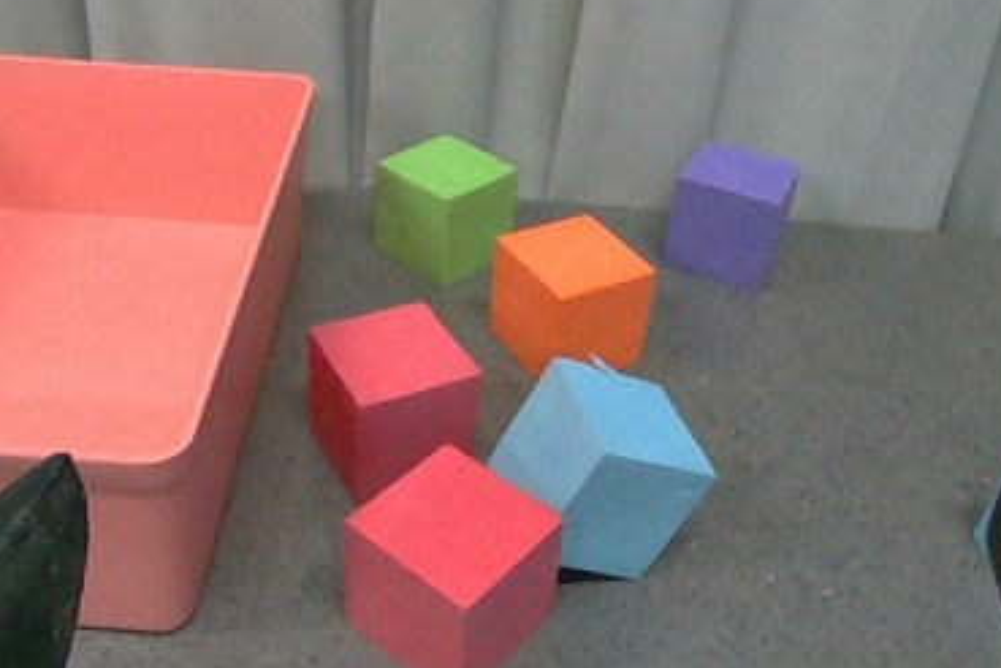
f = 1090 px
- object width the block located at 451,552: 83 mm
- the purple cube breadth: 66 mm
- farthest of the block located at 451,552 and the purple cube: The purple cube
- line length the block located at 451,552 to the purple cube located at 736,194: 328 mm
